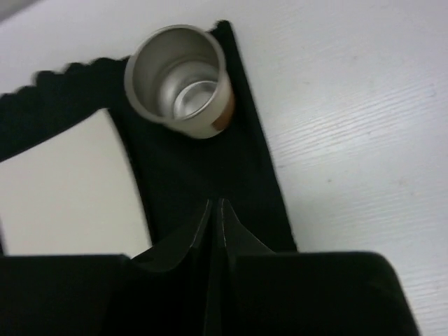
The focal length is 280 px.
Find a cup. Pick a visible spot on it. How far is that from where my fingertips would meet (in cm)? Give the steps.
Where the fingertips would meet: pixel (215, 205), depth ≈ 14.9 cm
Cup: pixel (178, 80), depth ≈ 26.4 cm
Forward = object depth - fingertip depth = 26.4 - 14.9 = 11.5 cm
Right of the fingertips ≈ -3.9 cm
Down from the fingertips ≈ -10.4 cm
Total distance = sqrt(forward^2 + right^2 + down^2) = sqrt(11.5^2 + (-3.9)^2 + (-10.4)^2) = 16.0 cm
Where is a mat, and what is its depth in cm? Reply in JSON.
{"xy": [210, 175], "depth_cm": 27.7}
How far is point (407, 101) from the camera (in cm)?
24.4
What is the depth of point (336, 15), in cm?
26.2
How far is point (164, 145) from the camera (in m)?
0.288
